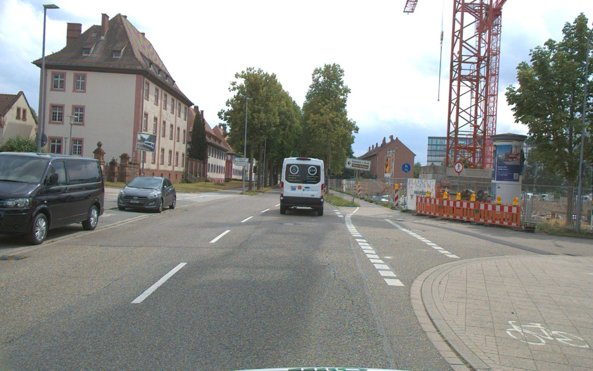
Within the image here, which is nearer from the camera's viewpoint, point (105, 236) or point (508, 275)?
point (508, 275)

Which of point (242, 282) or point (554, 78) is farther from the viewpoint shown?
point (554, 78)

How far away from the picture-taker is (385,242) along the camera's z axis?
13132 millimetres

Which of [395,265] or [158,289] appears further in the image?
[395,265]

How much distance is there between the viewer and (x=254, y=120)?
52.5 metres

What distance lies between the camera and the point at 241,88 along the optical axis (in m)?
53.6

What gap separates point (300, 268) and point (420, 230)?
10225 mm

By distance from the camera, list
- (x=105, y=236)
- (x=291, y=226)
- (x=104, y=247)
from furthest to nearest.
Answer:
(x=291, y=226)
(x=105, y=236)
(x=104, y=247)

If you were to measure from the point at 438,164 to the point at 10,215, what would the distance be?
26.6m

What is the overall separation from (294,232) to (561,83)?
1542 centimetres

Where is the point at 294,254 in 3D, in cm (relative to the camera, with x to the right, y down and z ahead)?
(-14, 139, 1016)

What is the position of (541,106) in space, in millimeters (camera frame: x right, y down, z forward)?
(10933, -3287, 22702)

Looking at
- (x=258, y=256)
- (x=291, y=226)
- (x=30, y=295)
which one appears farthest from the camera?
(x=291, y=226)

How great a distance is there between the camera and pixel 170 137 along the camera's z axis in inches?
2636

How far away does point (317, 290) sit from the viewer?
6.86 m

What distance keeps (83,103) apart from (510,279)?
2085 inches

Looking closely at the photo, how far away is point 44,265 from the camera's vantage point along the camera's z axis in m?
8.52

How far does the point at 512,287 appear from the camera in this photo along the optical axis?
7.87 meters

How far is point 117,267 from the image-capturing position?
27.6ft

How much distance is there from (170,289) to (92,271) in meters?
1.96

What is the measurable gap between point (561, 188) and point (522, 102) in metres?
4.14

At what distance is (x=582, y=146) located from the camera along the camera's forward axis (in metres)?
21.9

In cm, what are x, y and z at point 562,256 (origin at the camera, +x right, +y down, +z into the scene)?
(684, 185, 1306)
